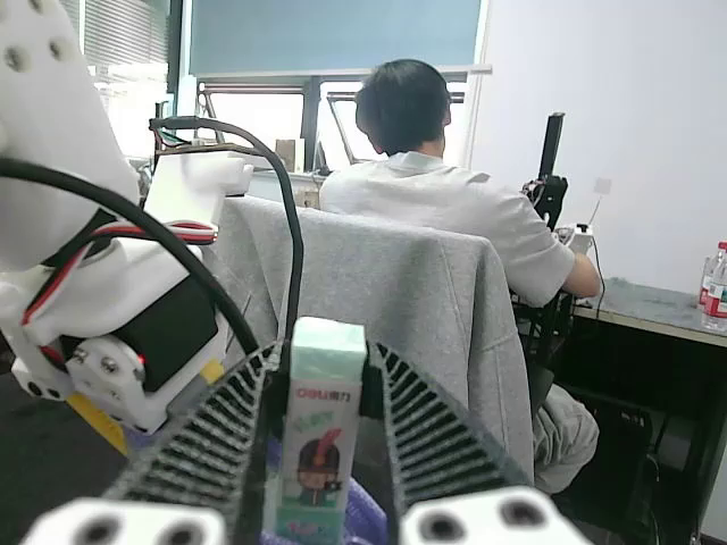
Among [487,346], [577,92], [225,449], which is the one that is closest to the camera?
[225,449]

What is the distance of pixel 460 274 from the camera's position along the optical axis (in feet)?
2.069

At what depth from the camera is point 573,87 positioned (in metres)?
1.891

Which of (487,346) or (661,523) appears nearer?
(487,346)

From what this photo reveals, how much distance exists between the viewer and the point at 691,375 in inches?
54.15

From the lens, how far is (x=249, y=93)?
2840 mm

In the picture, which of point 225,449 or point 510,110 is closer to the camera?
point 225,449

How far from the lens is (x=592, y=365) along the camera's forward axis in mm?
1496

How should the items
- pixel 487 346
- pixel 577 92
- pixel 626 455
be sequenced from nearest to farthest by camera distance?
pixel 487 346
pixel 626 455
pixel 577 92

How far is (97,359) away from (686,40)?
2.055 m

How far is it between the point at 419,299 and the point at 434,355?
0.073 metres

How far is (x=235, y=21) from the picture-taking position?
9.119 feet

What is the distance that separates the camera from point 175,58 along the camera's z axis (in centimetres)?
297.6

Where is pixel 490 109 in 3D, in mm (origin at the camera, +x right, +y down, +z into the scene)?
(536, -638, 2071)

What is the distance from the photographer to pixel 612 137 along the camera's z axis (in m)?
1.841

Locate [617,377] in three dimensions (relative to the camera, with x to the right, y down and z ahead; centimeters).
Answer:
(74.1, 31.0, 147.0)

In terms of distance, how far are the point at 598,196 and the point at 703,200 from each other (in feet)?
1.062

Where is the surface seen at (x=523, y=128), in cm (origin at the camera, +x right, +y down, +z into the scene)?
(64.7, -54.3, 200.6)

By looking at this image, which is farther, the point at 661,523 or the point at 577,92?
the point at 577,92

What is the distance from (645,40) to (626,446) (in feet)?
4.370

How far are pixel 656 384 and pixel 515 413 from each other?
996mm

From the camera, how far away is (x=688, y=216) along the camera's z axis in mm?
1737

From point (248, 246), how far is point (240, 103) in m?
2.346
